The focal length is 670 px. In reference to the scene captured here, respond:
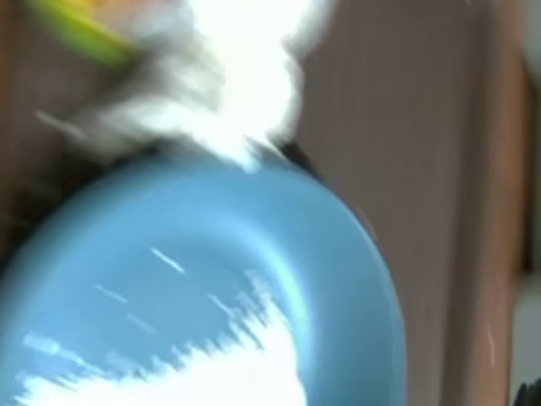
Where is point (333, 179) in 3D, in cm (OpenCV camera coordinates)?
(3.2, -1.3, 36.7)

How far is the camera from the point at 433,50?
41.3 cm

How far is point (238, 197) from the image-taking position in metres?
0.299

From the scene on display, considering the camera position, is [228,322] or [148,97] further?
[228,322]

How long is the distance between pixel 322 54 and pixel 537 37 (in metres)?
0.181

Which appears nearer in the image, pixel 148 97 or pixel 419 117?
pixel 148 97

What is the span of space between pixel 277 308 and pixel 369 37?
0.160 metres

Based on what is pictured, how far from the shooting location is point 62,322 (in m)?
0.275

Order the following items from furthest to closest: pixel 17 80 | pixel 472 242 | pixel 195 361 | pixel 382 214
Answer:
1. pixel 472 242
2. pixel 382 214
3. pixel 195 361
4. pixel 17 80

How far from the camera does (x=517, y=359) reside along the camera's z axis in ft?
1.543

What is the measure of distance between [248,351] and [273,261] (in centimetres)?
4.6

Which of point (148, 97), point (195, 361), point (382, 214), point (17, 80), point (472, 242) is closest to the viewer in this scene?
point (17, 80)

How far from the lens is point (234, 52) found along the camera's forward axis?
0.287m

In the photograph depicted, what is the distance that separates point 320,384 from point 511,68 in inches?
9.99

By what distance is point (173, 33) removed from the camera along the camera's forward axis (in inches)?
11.28

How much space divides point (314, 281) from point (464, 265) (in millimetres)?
135

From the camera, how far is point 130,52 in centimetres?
28.7

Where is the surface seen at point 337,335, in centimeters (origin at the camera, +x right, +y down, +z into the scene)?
(3.3, 6.7, 34.9)

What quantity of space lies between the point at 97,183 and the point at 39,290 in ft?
0.169

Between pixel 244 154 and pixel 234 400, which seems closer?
pixel 244 154

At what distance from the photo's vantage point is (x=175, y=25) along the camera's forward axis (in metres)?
0.286

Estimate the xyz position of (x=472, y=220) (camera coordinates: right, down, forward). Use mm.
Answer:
(127, 11, 442)

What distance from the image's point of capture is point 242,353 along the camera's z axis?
0.331m
